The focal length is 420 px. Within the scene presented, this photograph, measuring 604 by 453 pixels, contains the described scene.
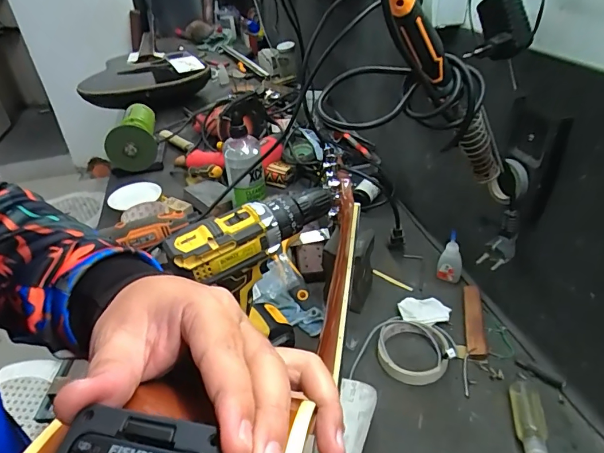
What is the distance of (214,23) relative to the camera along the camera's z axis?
208.7 centimetres

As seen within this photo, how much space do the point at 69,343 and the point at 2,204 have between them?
126mm

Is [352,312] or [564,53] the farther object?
[352,312]

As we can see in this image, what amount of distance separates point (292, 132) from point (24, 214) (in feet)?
2.399

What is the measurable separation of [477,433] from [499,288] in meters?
0.198

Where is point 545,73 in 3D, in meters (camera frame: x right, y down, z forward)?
(0.239, -0.150, 0.413)

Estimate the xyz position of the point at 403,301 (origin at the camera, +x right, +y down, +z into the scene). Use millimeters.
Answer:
(140, 104, 583)

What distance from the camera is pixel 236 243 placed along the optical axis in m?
0.432

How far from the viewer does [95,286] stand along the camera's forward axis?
24.5 cm

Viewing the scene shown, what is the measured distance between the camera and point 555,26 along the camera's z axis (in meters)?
0.386

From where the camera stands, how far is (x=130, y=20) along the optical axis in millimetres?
2319

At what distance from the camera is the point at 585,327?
443mm

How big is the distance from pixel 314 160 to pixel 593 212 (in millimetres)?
556

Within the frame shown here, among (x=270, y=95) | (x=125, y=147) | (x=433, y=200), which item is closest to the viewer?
(x=433, y=200)

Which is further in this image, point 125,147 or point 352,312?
point 125,147

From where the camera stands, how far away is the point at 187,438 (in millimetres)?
143

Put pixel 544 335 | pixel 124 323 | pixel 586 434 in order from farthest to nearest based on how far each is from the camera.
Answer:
pixel 544 335
pixel 586 434
pixel 124 323

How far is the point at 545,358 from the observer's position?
1.647 ft

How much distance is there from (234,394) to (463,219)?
0.545 meters

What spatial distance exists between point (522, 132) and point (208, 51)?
1820 millimetres

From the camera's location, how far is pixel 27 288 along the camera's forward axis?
10.56 inches

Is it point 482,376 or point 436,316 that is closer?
point 482,376

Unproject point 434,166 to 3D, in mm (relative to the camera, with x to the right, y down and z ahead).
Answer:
(213, -96, 676)
